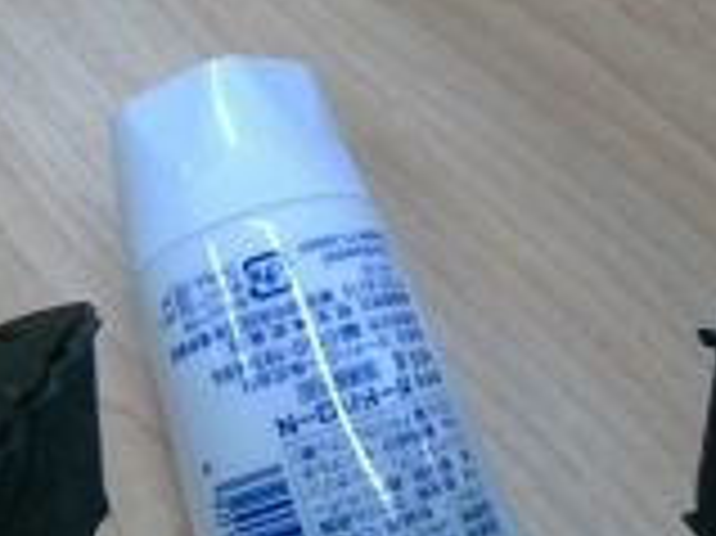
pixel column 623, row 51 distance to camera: 7.7 inches
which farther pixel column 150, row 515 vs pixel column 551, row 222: pixel column 551, row 222
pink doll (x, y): not in the image
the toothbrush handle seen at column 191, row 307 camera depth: can't see any toothbrush handle
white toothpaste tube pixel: column 344, row 466
